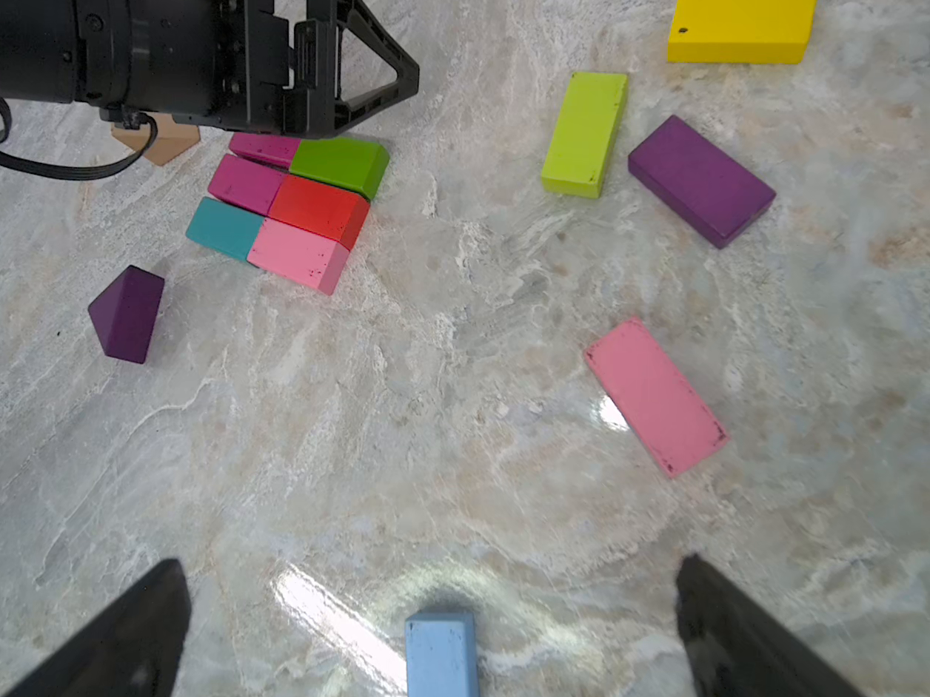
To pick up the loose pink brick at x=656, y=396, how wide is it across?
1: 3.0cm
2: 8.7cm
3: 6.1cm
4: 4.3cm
1
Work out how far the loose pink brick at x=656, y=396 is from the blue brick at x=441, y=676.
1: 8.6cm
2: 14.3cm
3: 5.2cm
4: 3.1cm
2
